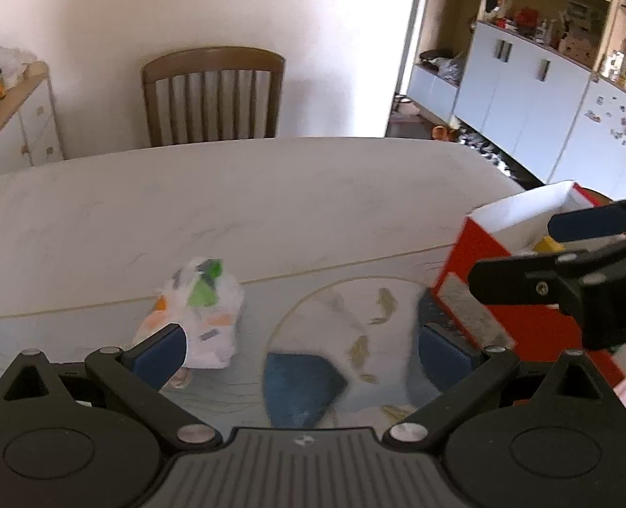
> Depth estimate for the spot at (577, 75), please. Use cm.
In this image, the depth of the spot at (577, 75) is roughly 148 cm.
> In this picture, how far from the camera is the spot at (168, 30) in cm?
The camera is separated from the spot at (168, 30) by 91 cm.
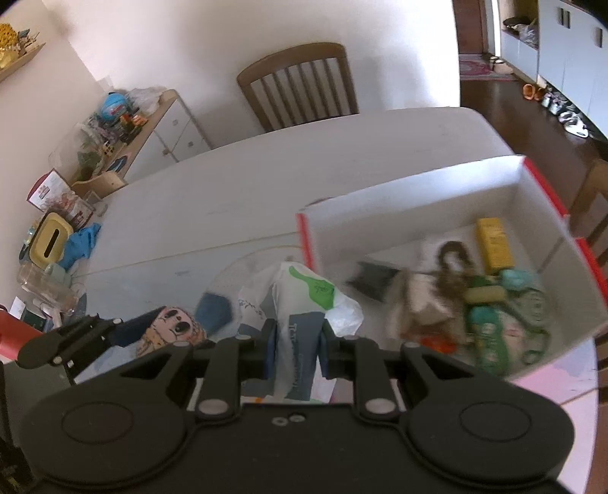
> Depth estimate for the spot at (393, 210), please. Use cm.
In this image, the depth of the spot at (393, 210) is roughly 31 cm.
> In this picture, how far from the camera is the spot at (240, 110) in cm?
The camera is separated from the spot at (240, 110) by 120 cm.
